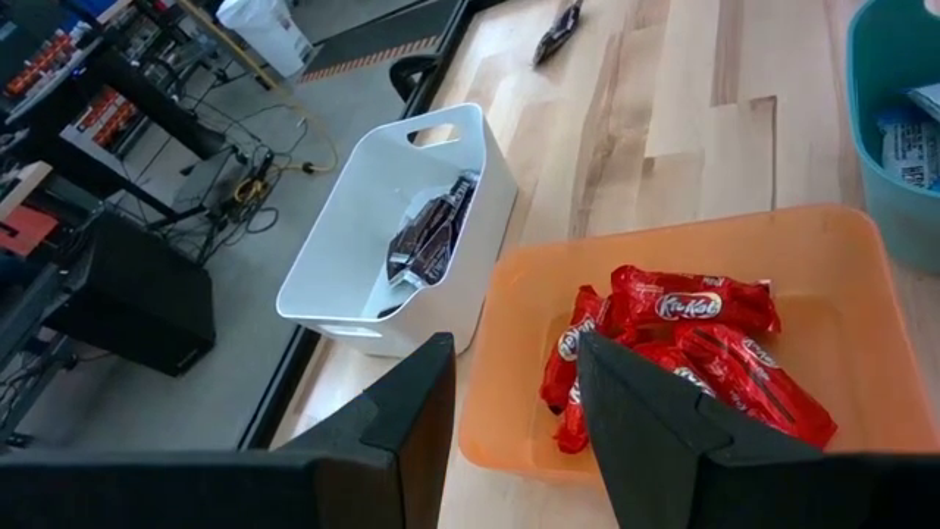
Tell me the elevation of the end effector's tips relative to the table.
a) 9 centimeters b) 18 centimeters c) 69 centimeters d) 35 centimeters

b) 18 centimeters

